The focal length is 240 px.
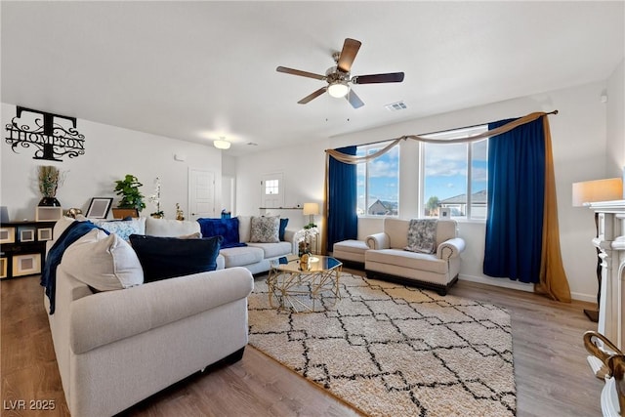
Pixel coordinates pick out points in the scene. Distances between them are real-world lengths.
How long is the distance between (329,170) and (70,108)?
15.0 feet

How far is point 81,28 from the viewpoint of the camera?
2115 mm

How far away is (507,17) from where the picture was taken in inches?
75.9

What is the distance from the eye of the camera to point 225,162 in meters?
7.29

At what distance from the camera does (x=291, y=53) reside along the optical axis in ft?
7.85

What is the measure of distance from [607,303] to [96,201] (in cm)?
677

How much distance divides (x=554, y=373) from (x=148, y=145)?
678 cm

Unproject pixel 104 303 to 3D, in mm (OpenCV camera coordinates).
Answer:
(-985, 448, 1145)

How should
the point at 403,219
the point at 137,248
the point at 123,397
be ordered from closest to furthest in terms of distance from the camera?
the point at 123,397
the point at 137,248
the point at 403,219

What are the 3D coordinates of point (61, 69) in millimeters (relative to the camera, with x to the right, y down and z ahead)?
(-2861, -1578, 2756)

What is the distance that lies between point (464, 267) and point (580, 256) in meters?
1.27

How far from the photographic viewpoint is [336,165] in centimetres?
522

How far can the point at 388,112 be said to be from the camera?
13.0 ft

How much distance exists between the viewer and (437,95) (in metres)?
3.29

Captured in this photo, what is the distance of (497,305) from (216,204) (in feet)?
20.1

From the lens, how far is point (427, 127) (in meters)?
4.12

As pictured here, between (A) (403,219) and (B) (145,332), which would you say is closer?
(B) (145,332)

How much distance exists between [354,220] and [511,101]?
305cm

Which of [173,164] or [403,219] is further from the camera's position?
[173,164]

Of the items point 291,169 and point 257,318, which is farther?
point 291,169

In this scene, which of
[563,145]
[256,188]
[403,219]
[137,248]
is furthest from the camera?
[256,188]

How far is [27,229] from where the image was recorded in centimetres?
376

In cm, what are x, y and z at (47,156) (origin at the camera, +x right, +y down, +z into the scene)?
(-446, -87, 407)
